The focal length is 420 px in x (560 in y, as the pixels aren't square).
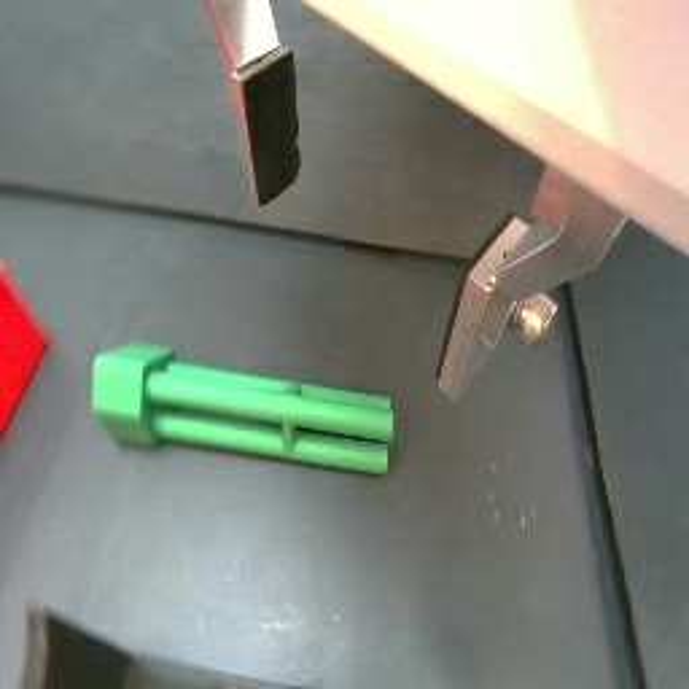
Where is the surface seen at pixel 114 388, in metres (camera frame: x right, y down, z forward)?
(-0.109, 0.016, 0.206)

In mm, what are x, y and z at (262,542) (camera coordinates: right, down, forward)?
(-37, 74, 210)

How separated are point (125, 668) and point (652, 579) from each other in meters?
0.232

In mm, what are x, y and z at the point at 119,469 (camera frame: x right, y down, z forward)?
(-117, 51, 225)

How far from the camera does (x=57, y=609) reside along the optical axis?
0.636 ft

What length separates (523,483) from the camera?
0.226 meters

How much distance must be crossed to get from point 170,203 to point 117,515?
0.170 metres

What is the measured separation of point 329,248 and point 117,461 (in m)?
0.169

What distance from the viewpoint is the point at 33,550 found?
0.205 metres

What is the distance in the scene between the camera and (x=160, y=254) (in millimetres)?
296

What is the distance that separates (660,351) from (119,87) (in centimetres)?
36.2

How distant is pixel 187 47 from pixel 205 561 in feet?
0.816

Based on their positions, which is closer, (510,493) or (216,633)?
(216,633)

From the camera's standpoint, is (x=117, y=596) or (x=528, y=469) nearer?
(x=117, y=596)

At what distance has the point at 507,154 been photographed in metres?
0.273

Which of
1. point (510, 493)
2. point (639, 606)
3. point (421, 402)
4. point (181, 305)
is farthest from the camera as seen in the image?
point (181, 305)

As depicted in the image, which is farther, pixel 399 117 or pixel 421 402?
pixel 399 117

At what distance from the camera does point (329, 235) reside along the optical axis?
11.64 inches

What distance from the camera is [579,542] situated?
0.212 metres

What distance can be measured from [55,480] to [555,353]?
0.296m

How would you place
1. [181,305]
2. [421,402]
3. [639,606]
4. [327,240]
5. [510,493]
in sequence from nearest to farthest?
[639,606]
[510,493]
[421,402]
[181,305]
[327,240]

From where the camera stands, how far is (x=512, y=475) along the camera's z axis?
22.8 cm

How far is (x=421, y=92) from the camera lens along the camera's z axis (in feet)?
0.894
